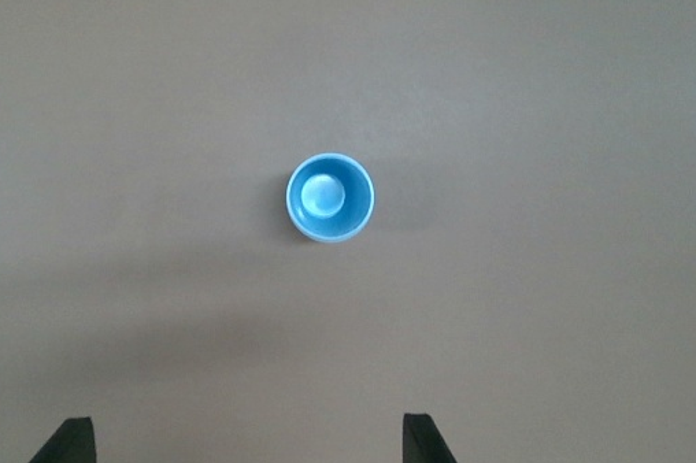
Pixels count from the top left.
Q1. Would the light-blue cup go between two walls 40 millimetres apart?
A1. nope

